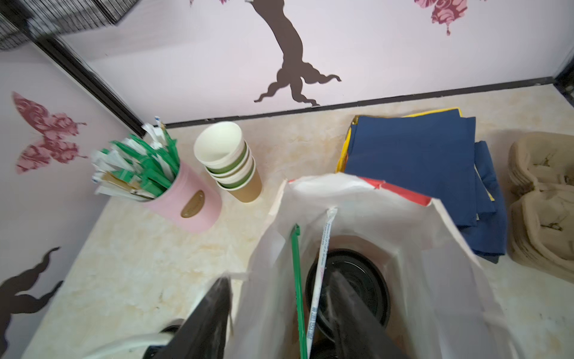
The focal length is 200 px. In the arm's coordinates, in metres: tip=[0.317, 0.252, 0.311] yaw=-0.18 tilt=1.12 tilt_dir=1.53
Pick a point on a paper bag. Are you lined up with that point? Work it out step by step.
Paper bag: at (419, 264)
Spot straight below the gripper: (312, 305)
Gap right in the image ~ 0.092 m
Gap up in the image ~ 0.023 m
Image right, in the arm's axes = (cos(yaw), sin(yaw)) = (cos(-0.18), sin(-0.18)) = (0.984, -0.179)
Image up, in the arm's axes = (-sin(yaw), cos(yaw)) = (0.179, 0.984)
Move = gap right * image right + gap up * image up = 0.092 * (0.984, -0.179) + 0.023 * (0.179, 0.984) = (0.095, 0.006) m
Target = tip + move = (0.317, 0.252) + (0.095, 0.006) = (0.412, 0.258) m
Length of the move = sqrt(0.095**2 + 0.006**2) = 0.095 m
Lined up (within 0.02 m)? 0.095 >= 0.02, so no
